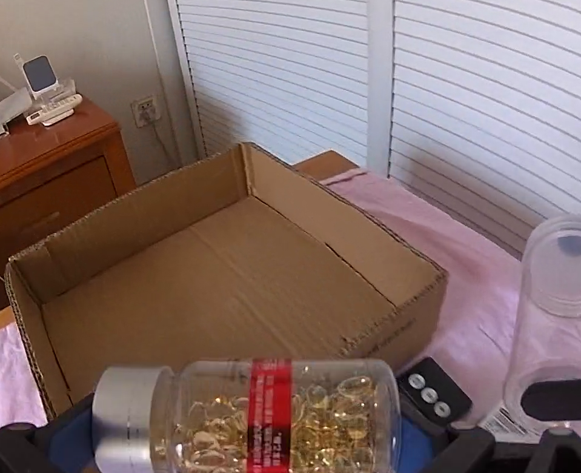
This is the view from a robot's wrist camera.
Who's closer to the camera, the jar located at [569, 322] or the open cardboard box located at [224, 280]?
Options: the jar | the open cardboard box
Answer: the jar
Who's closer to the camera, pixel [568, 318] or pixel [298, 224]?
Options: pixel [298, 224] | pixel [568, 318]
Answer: pixel [568, 318]
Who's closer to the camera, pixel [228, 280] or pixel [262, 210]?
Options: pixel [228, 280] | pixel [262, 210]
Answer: pixel [228, 280]
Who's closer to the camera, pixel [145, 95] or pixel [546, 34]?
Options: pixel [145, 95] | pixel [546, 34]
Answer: pixel [546, 34]
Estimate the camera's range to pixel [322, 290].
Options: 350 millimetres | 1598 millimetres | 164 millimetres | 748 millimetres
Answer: 350 millimetres
